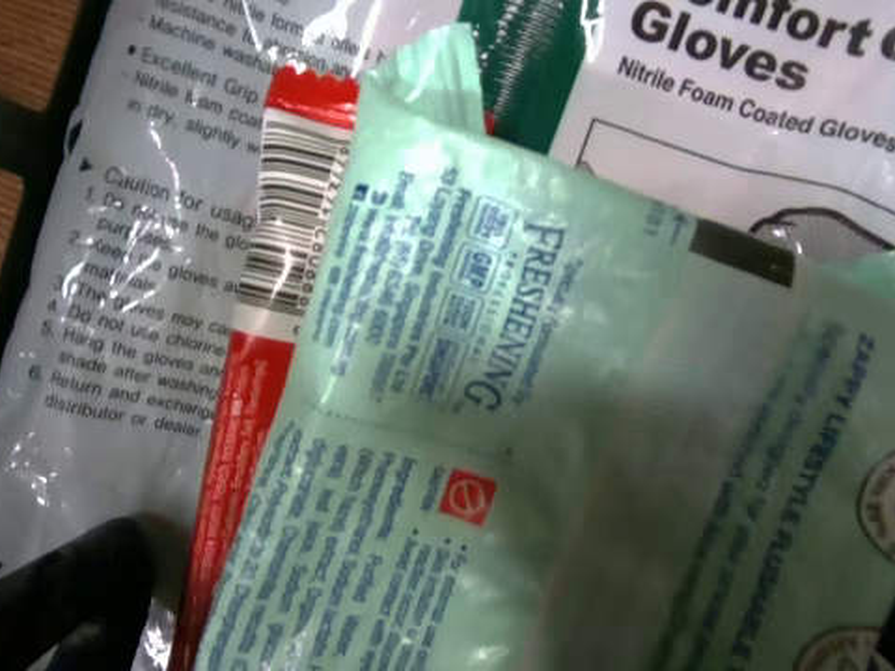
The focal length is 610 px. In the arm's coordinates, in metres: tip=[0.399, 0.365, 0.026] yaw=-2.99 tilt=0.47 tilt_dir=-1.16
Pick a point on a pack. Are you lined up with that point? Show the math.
Pack: at (610, 438)
Going straight down, the gripper lands at: (459, 551)
Error right in the image ≈ 0.020 m
Error up in the image ≈ 0.023 m
Image right, in the arm's axes = (cos(yaw), sin(yaw)) = (cos(-2.99), sin(-2.99)) = (-0.989, -0.151)
Image up, in the arm's axes = (-sin(yaw), cos(yaw)) = (0.151, -0.989)
Move = error right × image right + error up × image up = 0.020 × (-0.989, -0.151) + 0.023 × (0.151, -0.989) = (-0.016, -0.026) m
Target = tip + move = (0.399, 0.365) + (-0.016, -0.026) = (0.383, 0.339) m
Distance to move = √((-0.016)² + (-0.026)²) = 0.031 m
Lined up (within 0.02 m)? 0.031 ≥ 0.02, so no
